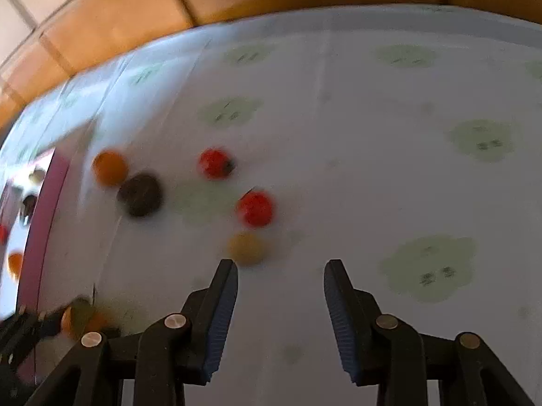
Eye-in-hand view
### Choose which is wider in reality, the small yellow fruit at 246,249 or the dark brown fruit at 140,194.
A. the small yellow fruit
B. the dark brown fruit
B

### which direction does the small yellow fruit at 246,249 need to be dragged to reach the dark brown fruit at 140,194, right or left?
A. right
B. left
B

